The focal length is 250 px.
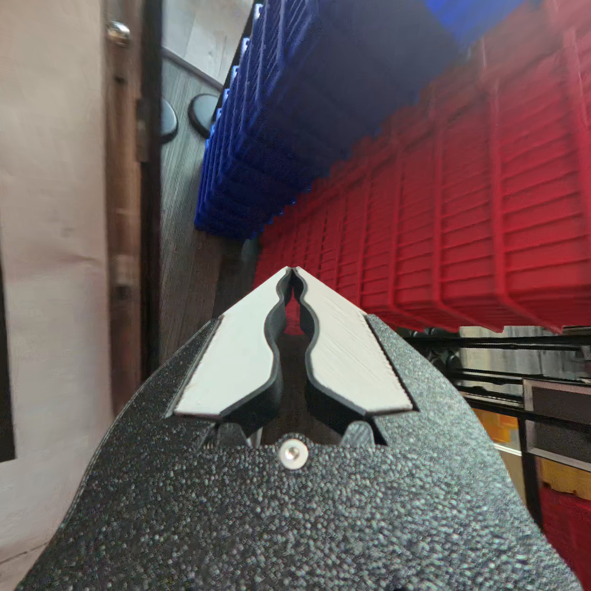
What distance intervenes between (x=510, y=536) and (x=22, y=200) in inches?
6.78

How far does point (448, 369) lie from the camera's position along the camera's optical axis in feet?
6.94

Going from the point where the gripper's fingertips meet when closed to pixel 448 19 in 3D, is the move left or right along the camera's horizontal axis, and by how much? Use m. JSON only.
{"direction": "right", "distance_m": 0.231}

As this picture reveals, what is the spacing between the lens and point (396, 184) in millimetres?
584

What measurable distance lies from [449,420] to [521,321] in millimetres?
533

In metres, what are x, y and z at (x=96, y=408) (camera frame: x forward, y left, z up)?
(0.124, 0.100, -0.057)

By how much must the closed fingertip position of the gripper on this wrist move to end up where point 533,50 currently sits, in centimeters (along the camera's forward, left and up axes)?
(24.5, -38.2, 38.0)

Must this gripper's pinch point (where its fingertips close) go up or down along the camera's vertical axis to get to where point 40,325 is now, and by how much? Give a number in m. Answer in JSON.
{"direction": "down", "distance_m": 0.027}

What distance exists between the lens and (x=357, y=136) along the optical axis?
58.9 centimetres

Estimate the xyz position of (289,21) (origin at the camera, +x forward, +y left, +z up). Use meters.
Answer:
(0.452, 0.012, 0.500)

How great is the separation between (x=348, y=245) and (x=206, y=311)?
2.417ft

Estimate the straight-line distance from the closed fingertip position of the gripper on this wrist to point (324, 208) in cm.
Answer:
74.7

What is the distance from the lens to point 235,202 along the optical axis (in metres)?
0.88

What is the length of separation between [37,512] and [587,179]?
58.5 centimetres

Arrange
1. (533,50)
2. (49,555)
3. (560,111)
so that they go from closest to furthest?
1. (49,555)
2. (560,111)
3. (533,50)

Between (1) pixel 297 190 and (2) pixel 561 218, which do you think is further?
(1) pixel 297 190

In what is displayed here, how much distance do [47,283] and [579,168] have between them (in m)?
0.55

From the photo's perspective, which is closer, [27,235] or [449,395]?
[449,395]

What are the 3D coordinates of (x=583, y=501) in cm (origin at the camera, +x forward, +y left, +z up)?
(107.8, -125.3, -89.4)

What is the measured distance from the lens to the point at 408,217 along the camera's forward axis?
537 mm

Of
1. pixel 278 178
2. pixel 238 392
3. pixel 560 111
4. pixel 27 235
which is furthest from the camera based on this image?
pixel 278 178

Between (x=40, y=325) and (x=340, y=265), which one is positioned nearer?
(x=40, y=325)

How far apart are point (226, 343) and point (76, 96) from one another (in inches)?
4.51

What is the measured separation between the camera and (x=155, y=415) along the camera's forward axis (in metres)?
0.06

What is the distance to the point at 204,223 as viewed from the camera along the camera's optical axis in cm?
105.5

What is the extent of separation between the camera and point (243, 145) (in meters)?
0.63

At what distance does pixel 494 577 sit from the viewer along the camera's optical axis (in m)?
0.04
